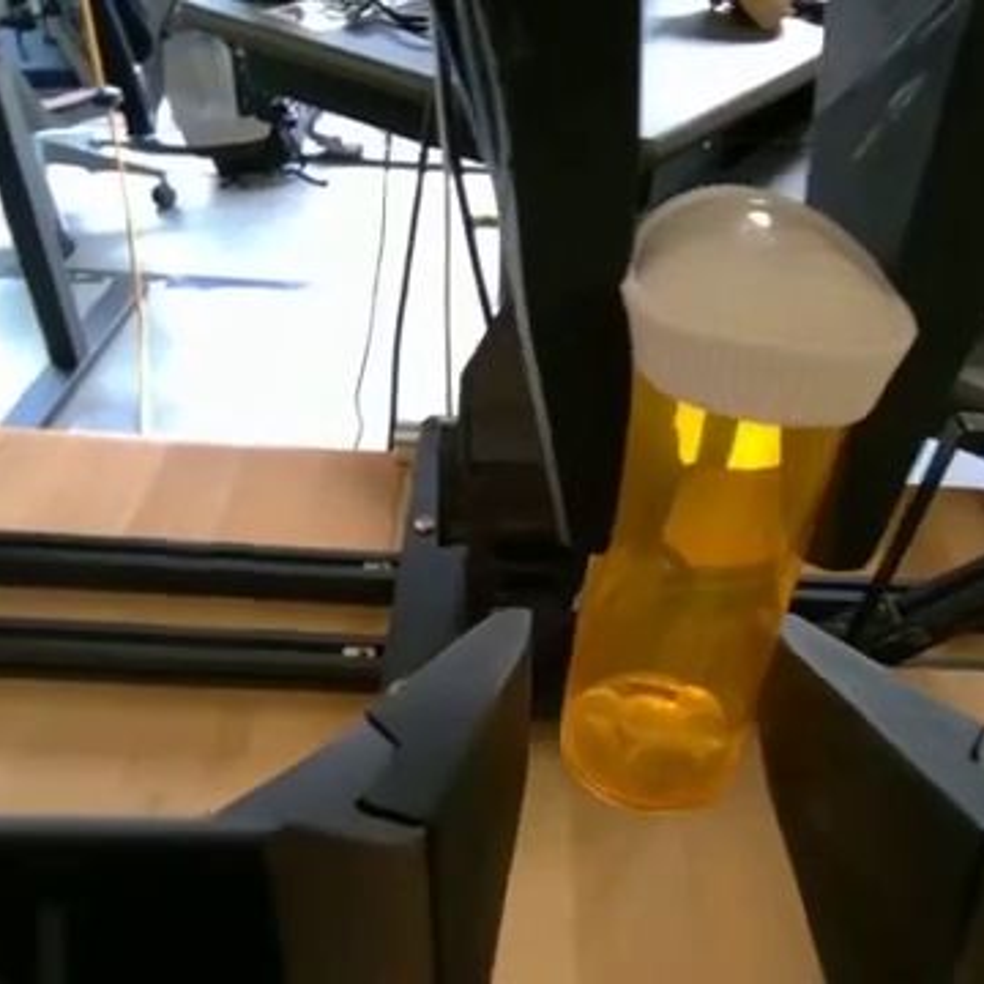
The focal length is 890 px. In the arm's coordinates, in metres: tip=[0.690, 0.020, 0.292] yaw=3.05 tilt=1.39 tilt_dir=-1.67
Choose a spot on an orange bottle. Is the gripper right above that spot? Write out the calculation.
Orange bottle: pixel (712, 534)
Going straight down, the gripper lands at: (649, 653)
Gap right in the image ≈ 0.004 m
Gap up in the image ≈ -0.006 m (as if seen from straight overhead; perspective puts the point's pixel above the landing spot)
Image right, in the arm's axes = (cos(yaw), sin(yaw)) = (cos(3.05), sin(3.05)) = (-0.996, 0.091)
Image up, in the arm's axes = (-sin(yaw), cos(yaw)) = (-0.091, -0.996)
Move = gap right × image right + gap up × image up = 0.004 × (-0.996, 0.091) + (-0.006) × (-0.091, -0.996) = (-0.003, 0.006) m
New position = tip + move = (0.690, 0.020) + (-0.003, 0.006) = (0.687, 0.026) m
Distance to move = √((-0.003)² + 0.006²) = 0.007 m
Lined up (within 0.02 m)? 0.007 < 0.02, so yes
